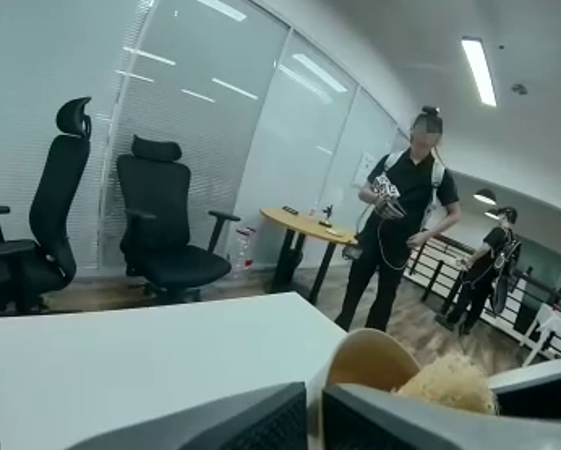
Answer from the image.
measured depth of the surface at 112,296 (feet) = 5
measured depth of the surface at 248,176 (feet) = 7
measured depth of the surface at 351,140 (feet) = 9
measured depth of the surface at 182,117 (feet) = 6
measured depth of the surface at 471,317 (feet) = 8
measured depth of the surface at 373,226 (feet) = 5
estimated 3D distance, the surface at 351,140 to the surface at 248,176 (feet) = 5
